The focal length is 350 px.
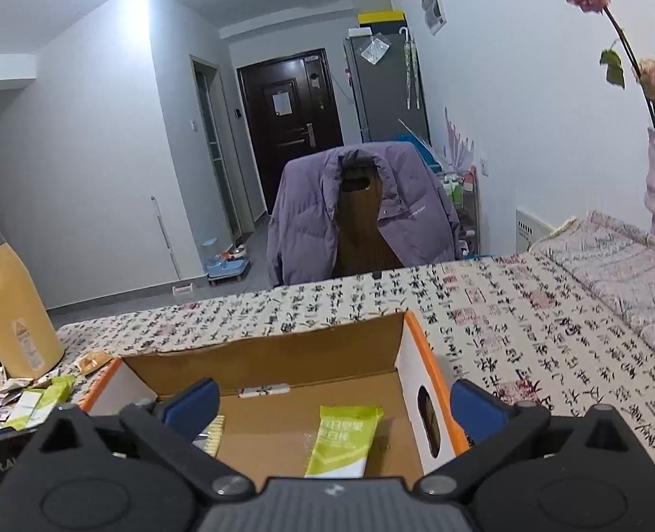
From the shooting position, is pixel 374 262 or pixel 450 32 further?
pixel 450 32

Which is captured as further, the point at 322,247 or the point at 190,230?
the point at 190,230

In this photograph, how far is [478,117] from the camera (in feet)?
5.183

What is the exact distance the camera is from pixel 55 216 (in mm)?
2586

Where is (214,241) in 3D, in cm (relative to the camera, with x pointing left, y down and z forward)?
(101.4, -23.2, 309.0)

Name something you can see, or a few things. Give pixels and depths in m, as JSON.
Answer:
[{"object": "green snack packet", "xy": [342, 440], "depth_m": 0.256}]

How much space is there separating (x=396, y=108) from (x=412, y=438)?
2.887 m

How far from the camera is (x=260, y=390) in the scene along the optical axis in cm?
36.1

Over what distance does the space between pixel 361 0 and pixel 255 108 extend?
2.036m

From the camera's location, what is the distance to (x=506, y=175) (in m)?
1.402

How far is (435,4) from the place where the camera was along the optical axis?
1.616m

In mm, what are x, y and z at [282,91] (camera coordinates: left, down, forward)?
(596, -2317, 4250)

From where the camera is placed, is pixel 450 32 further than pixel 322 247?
Yes

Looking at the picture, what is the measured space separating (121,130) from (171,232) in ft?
3.190

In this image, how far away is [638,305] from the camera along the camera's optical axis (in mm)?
324

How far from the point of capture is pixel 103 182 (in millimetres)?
2498

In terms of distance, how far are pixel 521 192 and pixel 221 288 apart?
219.5 cm

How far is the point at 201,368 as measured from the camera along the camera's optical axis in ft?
1.164
